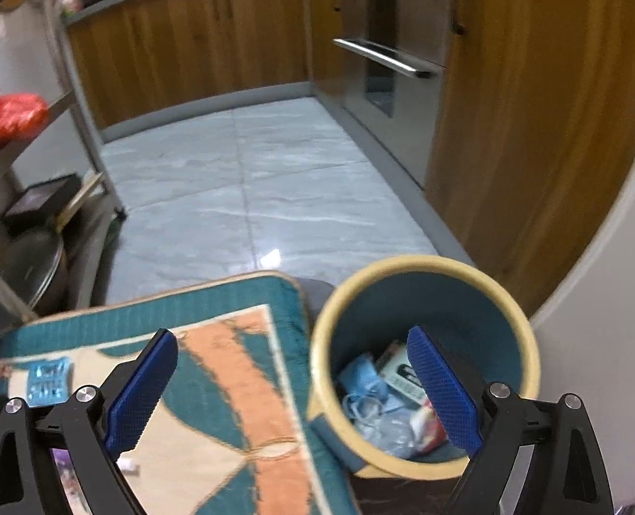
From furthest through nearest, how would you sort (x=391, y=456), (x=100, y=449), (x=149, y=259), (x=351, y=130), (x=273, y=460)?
(x=351, y=130)
(x=149, y=259)
(x=273, y=460)
(x=391, y=456)
(x=100, y=449)

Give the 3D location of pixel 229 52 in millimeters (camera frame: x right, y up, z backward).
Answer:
(-412, 1003, -1157)

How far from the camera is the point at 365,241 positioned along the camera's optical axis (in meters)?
0.747

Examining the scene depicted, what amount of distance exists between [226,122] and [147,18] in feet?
2.333

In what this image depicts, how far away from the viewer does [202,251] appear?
0.730m

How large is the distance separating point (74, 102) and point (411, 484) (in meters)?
1.130

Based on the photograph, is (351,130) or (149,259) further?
(351,130)

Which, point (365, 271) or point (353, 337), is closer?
point (365, 271)

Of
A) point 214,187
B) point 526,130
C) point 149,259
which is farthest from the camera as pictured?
point 214,187

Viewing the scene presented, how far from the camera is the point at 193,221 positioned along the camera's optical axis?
2.655 feet

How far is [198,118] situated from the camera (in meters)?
1.348

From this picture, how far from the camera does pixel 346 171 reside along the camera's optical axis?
3.142 feet

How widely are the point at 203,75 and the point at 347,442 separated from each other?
1.566 m

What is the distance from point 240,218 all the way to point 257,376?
0.590 metres

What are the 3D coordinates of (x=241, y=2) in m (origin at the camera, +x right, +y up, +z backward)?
(-0.328, 1.194, -0.976)

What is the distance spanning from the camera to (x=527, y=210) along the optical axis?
0.388 meters

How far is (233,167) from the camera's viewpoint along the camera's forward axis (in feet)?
3.266

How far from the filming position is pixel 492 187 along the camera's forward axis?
45.6cm

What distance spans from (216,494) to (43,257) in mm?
555

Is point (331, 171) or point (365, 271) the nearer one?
point (365, 271)

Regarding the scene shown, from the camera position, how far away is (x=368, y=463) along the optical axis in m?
0.208

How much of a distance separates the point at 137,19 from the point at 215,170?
93.9 cm

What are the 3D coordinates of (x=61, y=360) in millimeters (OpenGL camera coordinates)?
(-337, -143, -270)
